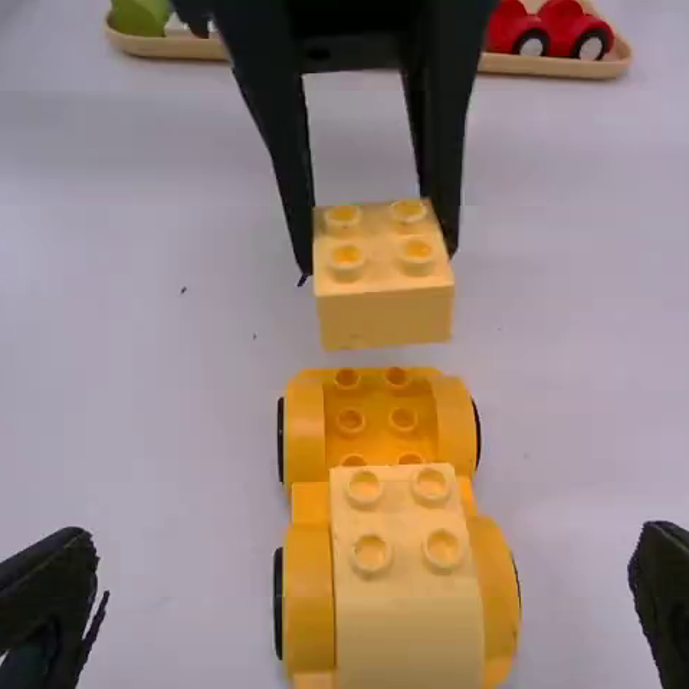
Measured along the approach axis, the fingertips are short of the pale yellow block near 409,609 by 14 millimetres.
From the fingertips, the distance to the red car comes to 421 millimetres.
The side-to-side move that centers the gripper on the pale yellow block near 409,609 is 9 millimetres right.
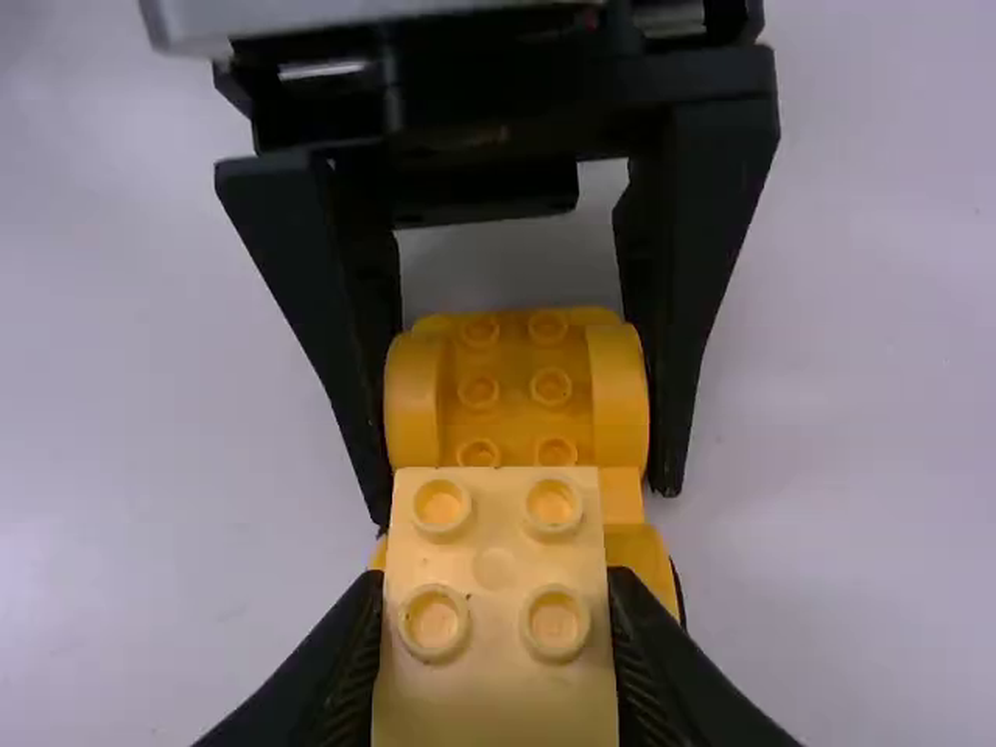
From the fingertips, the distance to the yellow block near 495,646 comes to 12 millimetres.
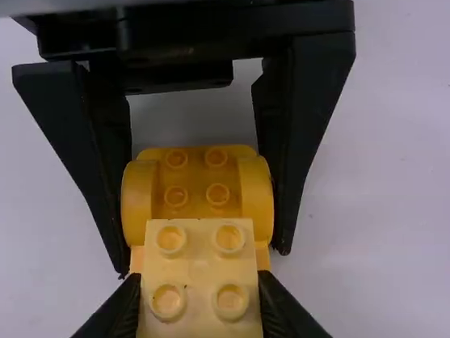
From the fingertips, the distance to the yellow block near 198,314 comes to 13 millimetres.
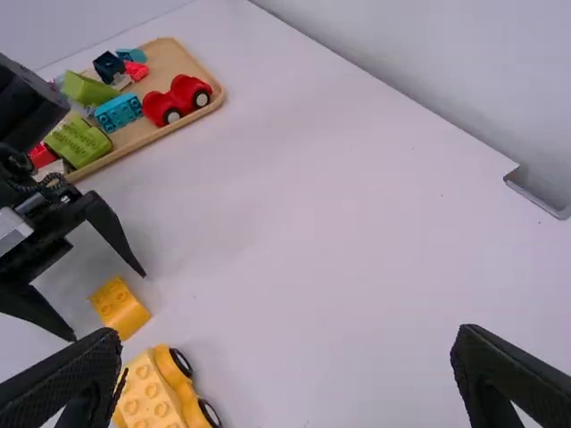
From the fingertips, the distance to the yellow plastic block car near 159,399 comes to 192 millimetres.
